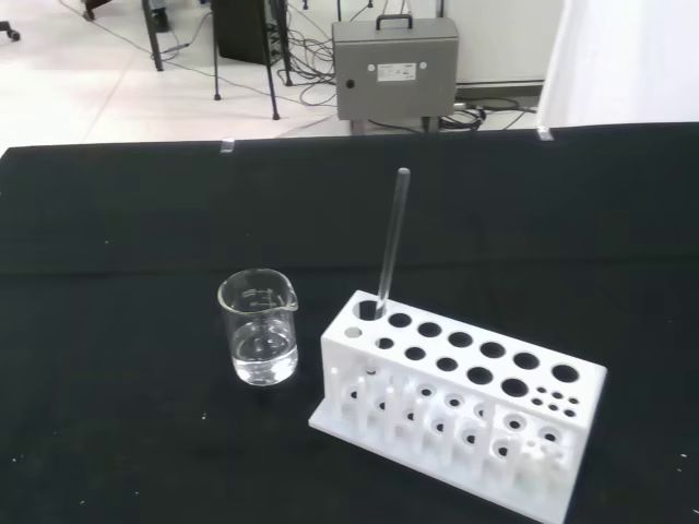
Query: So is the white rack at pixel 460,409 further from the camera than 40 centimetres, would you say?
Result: Yes
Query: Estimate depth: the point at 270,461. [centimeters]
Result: About 58.8 centimetres
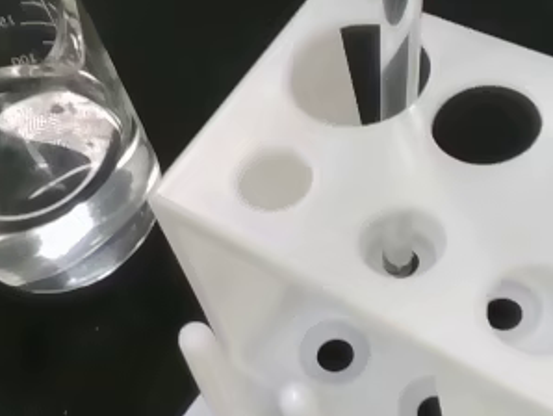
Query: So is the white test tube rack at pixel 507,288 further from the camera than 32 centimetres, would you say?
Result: No
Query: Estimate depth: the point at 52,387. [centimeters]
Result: About 32.2 centimetres
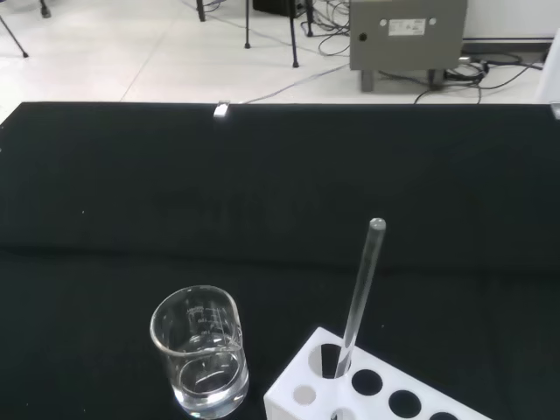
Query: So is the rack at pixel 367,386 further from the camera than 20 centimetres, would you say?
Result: Yes
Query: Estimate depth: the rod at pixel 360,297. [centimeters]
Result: About 30.6 centimetres
